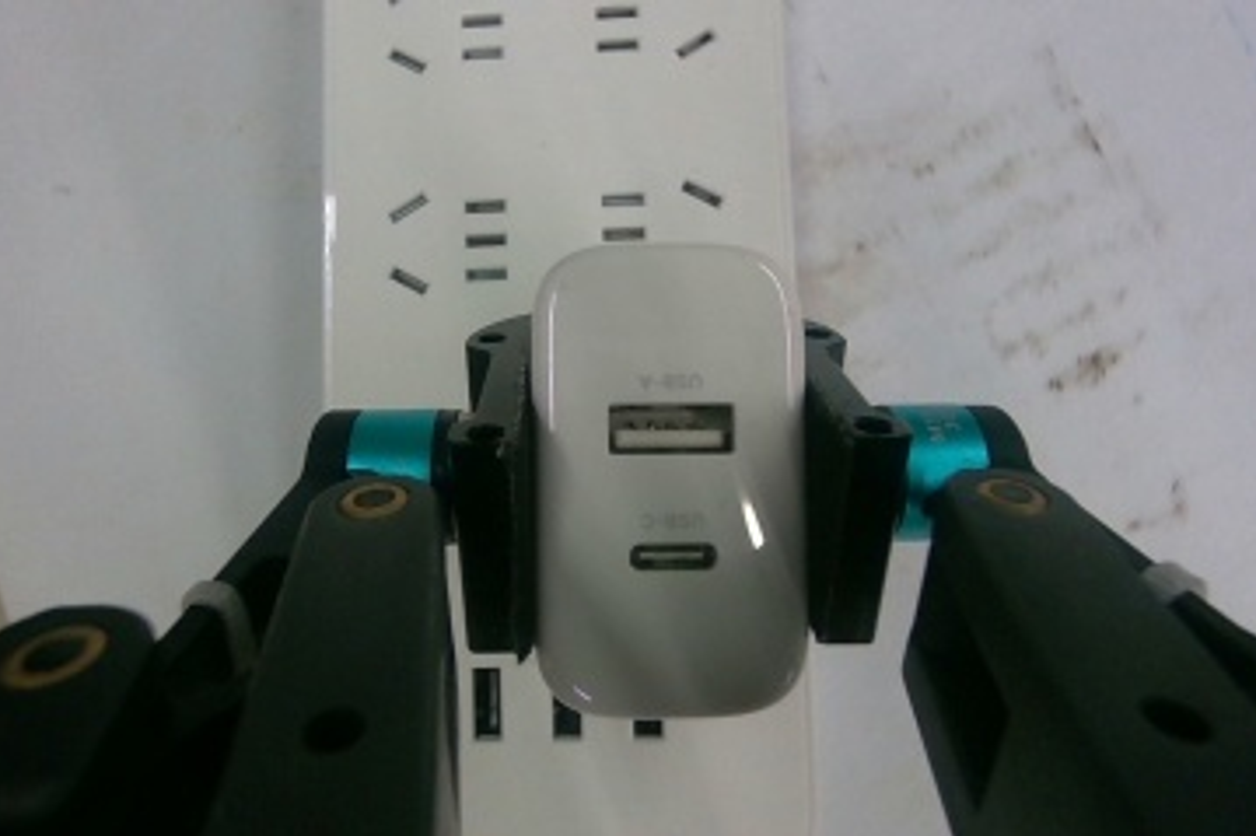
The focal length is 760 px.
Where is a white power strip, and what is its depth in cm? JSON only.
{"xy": [547, 141], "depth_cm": 13.9}
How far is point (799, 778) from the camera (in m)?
0.129
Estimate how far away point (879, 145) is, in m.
0.165
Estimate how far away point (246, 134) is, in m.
0.173
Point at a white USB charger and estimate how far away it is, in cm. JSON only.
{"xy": [669, 480], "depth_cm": 9.3}
